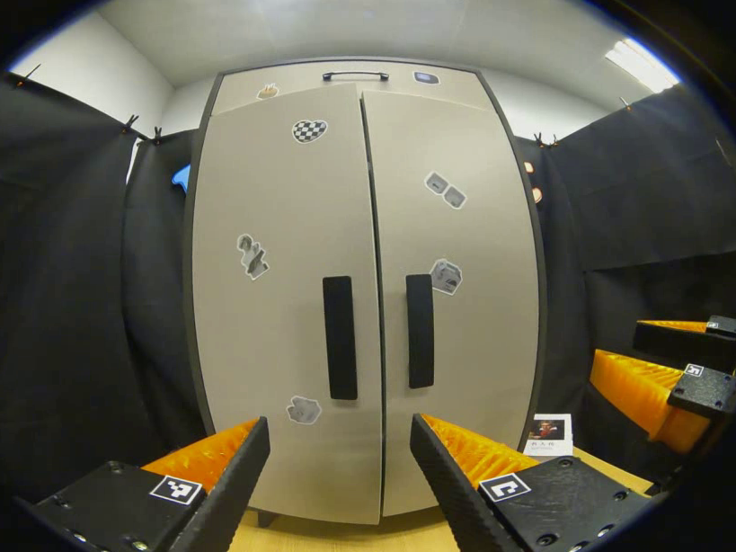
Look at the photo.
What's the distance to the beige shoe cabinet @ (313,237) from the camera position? about 33.0 centimetres
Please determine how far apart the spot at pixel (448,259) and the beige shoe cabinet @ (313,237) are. about 16.7 centimetres
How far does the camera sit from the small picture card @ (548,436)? about 49.5 centimetres
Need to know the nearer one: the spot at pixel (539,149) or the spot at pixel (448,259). the spot at pixel (448,259)
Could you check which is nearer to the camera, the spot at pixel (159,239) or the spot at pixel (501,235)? the spot at pixel (501,235)
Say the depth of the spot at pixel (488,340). about 34.3 centimetres
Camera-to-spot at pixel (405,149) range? about 35.2 centimetres
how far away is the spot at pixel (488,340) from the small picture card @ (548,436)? about 47.7 centimetres
